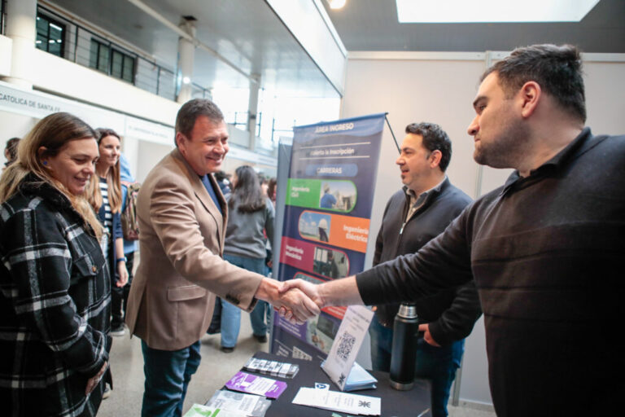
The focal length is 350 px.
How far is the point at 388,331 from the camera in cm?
195

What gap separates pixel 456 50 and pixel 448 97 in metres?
7.85

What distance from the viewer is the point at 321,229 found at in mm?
2461

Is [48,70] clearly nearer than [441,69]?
No

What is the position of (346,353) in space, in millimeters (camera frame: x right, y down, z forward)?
(125, 535, 1297)

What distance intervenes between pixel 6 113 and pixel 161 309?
5.30m

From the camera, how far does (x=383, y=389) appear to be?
1303 millimetres

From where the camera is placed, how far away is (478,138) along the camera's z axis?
3.25ft

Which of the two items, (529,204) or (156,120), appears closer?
(529,204)

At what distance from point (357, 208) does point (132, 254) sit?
221 centimetres

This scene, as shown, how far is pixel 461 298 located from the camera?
165 cm

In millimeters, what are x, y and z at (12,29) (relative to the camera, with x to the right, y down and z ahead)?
(-3547, -2113, 4141)

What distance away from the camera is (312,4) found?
2.93m

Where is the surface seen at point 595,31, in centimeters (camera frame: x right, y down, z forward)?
(585, -366, 725)

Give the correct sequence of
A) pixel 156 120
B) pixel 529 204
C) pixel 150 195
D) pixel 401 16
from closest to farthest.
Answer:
pixel 529 204, pixel 150 195, pixel 401 16, pixel 156 120

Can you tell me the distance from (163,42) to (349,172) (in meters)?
9.17

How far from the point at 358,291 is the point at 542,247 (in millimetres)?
716

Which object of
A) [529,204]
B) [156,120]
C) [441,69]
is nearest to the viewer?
[529,204]

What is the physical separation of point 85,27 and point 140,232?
8.87 m

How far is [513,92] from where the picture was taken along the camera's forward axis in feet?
2.93

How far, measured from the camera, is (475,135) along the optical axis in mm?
1015

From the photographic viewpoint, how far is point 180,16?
7449mm

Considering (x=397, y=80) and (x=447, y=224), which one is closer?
(x=447, y=224)
